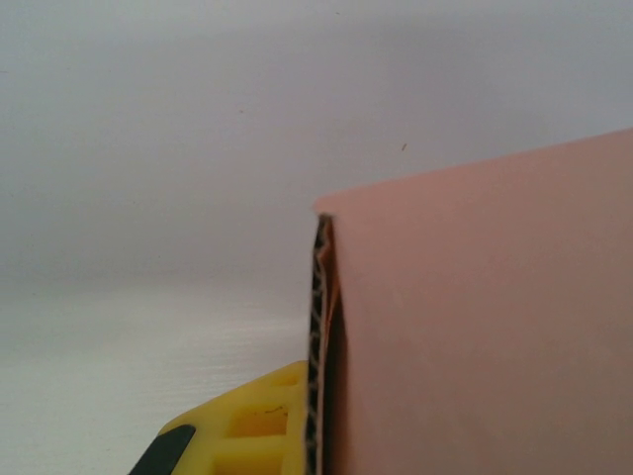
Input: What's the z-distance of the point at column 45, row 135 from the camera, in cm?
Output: 19.9 cm.
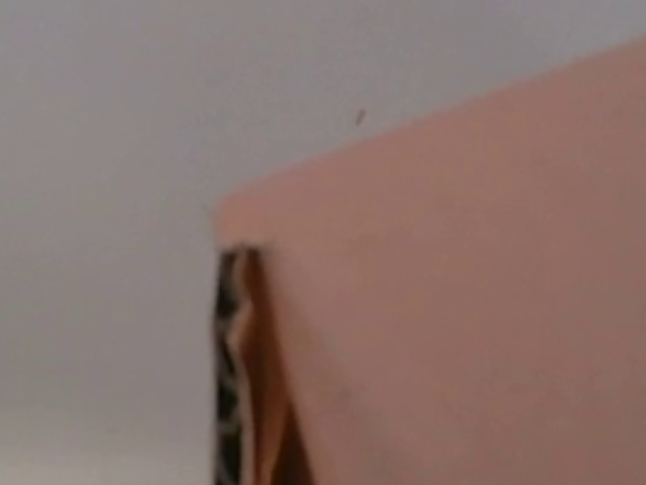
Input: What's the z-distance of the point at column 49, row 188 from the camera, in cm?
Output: 22.0 cm.
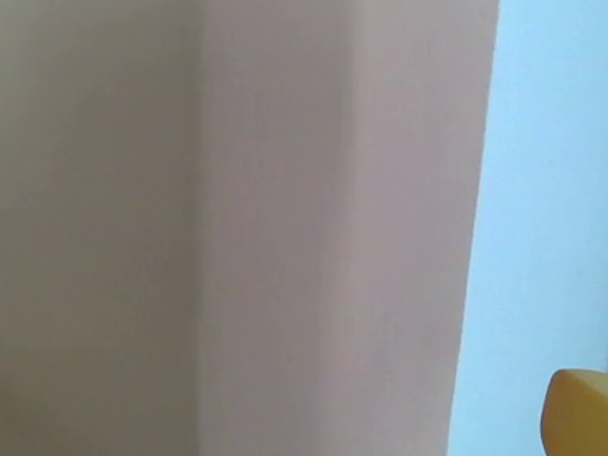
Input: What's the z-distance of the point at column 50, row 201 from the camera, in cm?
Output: 7.8 cm.
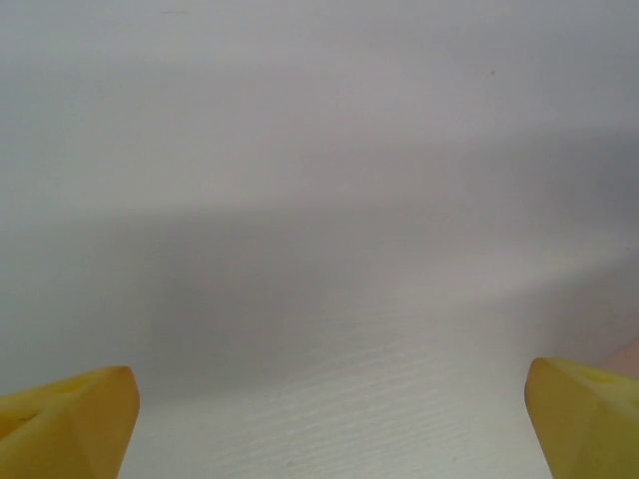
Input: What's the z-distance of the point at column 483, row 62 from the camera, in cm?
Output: 30.1 cm.
